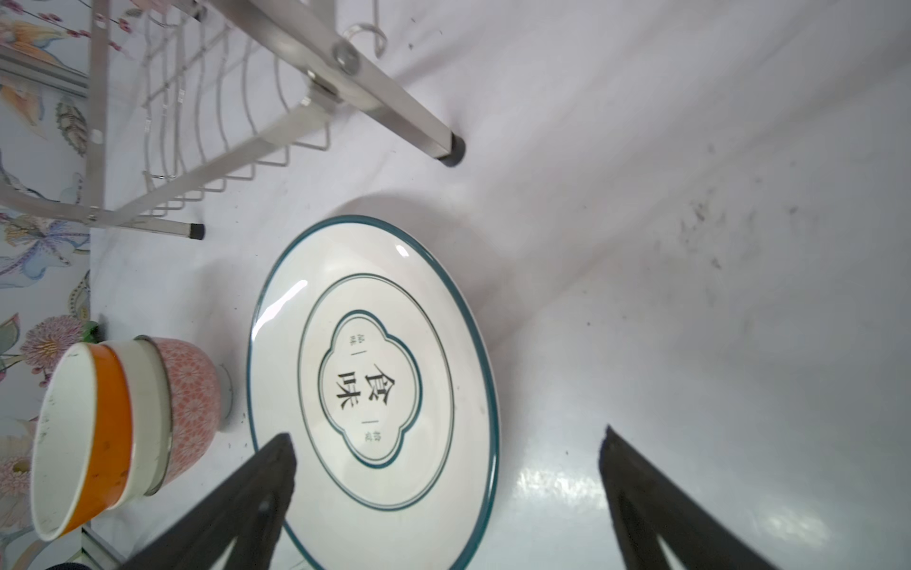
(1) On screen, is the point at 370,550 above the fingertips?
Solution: no
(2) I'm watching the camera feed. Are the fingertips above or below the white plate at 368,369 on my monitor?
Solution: below
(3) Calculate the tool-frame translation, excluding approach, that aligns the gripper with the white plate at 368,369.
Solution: 0.046 m left / 0.057 m down
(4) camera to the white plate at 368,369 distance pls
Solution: about 0.203 m
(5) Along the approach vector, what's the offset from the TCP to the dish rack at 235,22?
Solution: about 0.047 m
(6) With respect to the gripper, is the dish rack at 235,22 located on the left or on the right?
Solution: left
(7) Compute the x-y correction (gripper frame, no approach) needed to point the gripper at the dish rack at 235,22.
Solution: 0.056 m left / 0.105 m up
